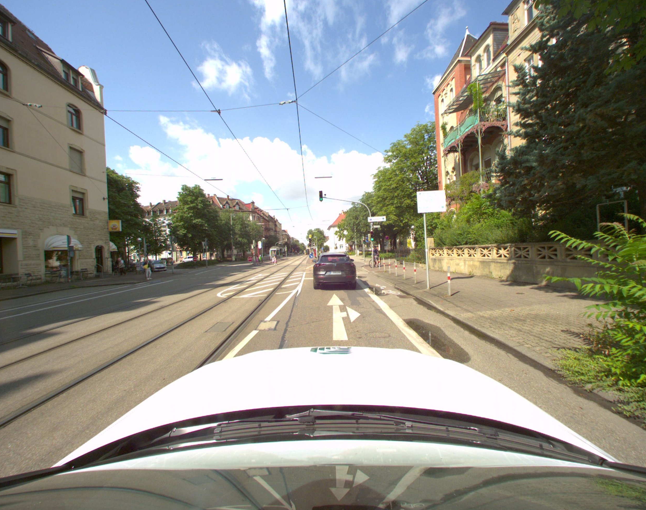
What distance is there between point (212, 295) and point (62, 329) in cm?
420

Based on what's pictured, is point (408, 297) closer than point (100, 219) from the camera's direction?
Yes

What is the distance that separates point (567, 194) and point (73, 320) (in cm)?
1330

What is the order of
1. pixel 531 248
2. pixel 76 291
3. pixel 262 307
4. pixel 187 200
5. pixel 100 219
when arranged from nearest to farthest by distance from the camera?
pixel 262 307 < pixel 531 248 < pixel 76 291 < pixel 100 219 < pixel 187 200

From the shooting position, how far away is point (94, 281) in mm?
19163

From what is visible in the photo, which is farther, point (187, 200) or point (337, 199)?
point (187, 200)

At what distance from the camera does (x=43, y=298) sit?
41.0 feet

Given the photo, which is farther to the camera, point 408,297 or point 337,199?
point 337,199

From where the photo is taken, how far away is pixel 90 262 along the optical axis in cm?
2164

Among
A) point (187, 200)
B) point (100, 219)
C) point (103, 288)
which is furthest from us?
point (187, 200)

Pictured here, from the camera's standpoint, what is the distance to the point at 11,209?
16142 millimetres

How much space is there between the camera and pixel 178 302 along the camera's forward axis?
8602mm

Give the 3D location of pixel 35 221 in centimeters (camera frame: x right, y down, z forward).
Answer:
(-1962, -226, 1761)

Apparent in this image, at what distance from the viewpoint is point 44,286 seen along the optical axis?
16.6m

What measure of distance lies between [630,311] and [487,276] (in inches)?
336

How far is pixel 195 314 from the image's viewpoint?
6.73 m

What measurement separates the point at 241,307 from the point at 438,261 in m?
11.7

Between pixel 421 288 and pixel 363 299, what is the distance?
267 cm

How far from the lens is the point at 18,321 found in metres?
7.42

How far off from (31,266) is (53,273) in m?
1.46

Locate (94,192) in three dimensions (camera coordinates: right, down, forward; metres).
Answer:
(-20.00, -5.43, 22.39)

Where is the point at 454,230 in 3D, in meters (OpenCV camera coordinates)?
(7.06, -1.31, 13.34)

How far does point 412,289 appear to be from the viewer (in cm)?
940
